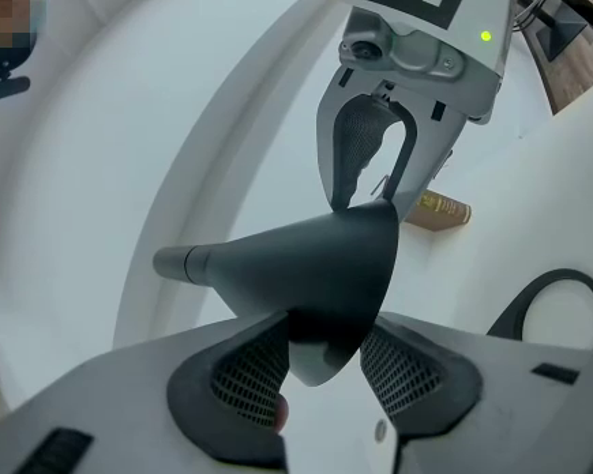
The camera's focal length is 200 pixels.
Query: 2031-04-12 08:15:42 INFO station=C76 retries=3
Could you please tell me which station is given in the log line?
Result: C76
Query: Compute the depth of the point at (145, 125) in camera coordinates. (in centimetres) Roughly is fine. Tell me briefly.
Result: Depth: 50cm.
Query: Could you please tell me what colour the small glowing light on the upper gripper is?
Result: Yellow-green.
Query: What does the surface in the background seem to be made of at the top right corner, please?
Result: It looks like wood.
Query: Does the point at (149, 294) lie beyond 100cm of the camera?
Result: no
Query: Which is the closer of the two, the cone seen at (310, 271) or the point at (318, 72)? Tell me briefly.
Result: the cone seen at (310, 271)
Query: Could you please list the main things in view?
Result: There are two robot grippers, a dark funnel-shaped object, a brown object, and a black curved loop on a white surface.
